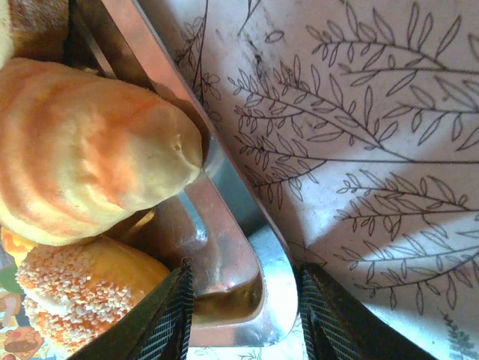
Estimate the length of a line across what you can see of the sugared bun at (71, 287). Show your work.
Real size: about 6.0 cm
Opposite edges: (31, 324), (121, 243)
Size in pixels = sqrt((121 - 31)^2 + (324 - 243)^2) = 121 px
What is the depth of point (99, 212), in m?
0.098
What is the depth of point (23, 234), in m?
0.114
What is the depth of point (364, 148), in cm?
7.0
